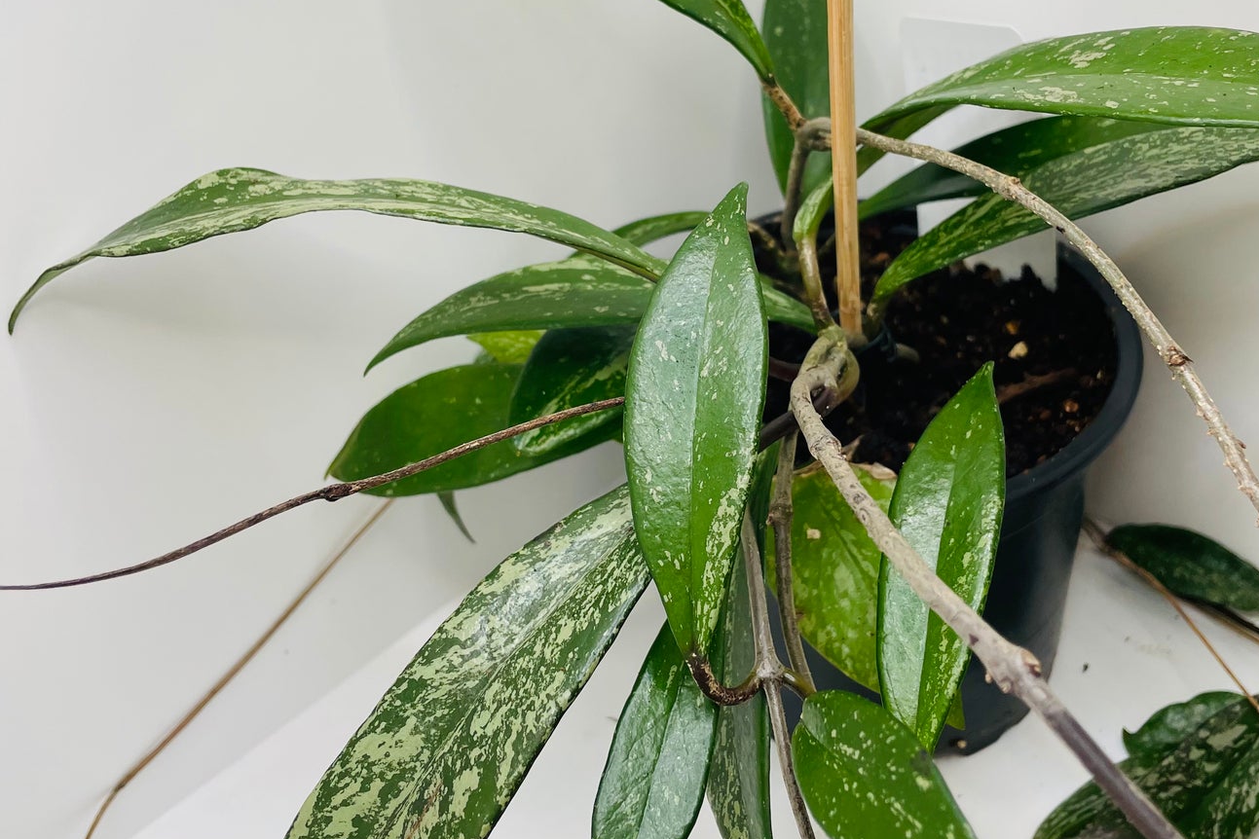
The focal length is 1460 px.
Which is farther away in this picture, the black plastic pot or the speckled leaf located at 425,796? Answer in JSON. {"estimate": "black plastic pot"}
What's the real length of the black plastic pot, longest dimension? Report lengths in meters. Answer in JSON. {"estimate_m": 0.139}
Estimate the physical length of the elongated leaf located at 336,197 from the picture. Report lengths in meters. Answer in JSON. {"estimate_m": 0.152}
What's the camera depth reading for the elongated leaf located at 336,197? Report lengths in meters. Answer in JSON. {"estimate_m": 0.351}
